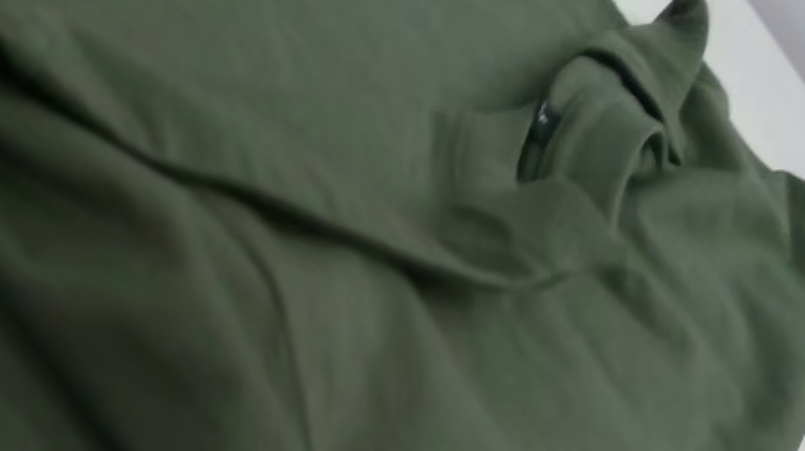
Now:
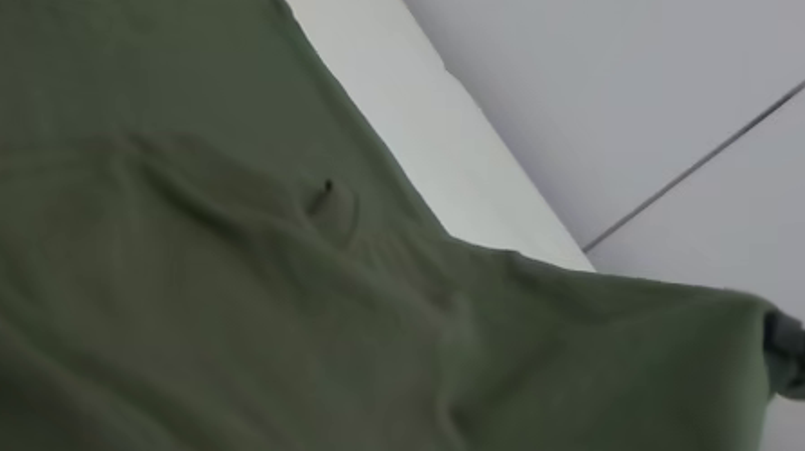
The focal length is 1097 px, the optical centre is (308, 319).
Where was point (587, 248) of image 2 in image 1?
out of view
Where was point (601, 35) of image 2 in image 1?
out of view
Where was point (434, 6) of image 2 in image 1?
out of view
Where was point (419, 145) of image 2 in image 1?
out of view
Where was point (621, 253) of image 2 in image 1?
out of view
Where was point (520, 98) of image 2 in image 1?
out of view
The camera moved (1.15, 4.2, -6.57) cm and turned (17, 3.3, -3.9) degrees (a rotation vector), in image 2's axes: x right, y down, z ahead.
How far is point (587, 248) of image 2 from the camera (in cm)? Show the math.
Match in image 1: out of view, so can't triangulate
Estimated depth ≈ 101.0 cm
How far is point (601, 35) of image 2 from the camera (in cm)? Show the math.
Match in image 1: out of view, so can't triangulate
Estimated depth ≈ 100.6 cm
